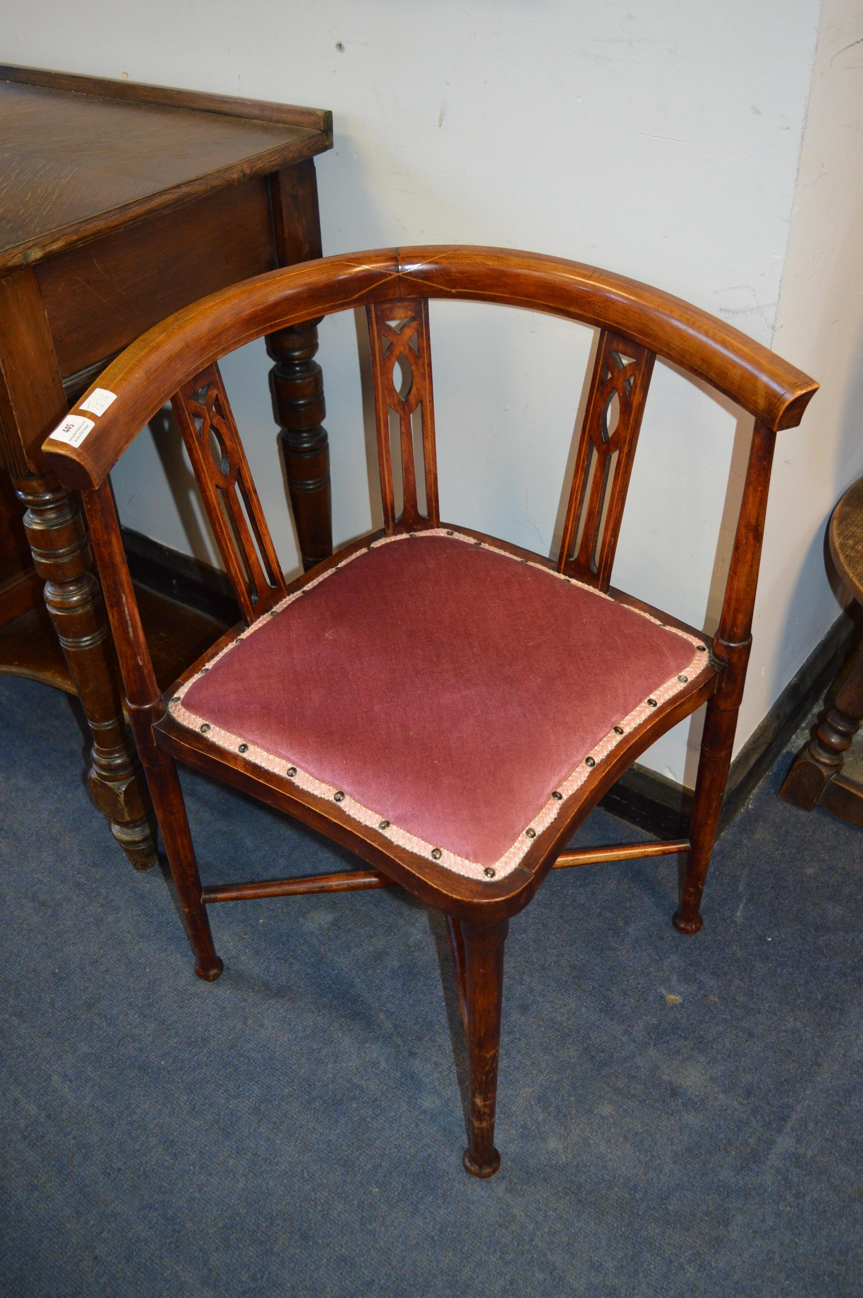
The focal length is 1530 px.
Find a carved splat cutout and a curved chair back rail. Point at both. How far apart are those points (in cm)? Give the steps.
Carved splat cutout: pixel (605, 460), depth ≈ 154.9 cm
Curved chair back rail: pixel (413, 282), depth ≈ 153.7 cm
Offset in the image plane ≈ 26.3 cm
Depth offset = 154.9 − 153.7 = 1.2 cm
Distance = √(offset in the image plane² + depth offset²) = √(26.3² + 1.2²) = 26.3 cm
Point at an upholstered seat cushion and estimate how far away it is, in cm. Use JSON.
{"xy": [443, 692], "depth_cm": 145.5}
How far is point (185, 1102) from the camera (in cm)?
165.6
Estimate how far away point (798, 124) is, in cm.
139.6
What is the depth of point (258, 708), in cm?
145.9
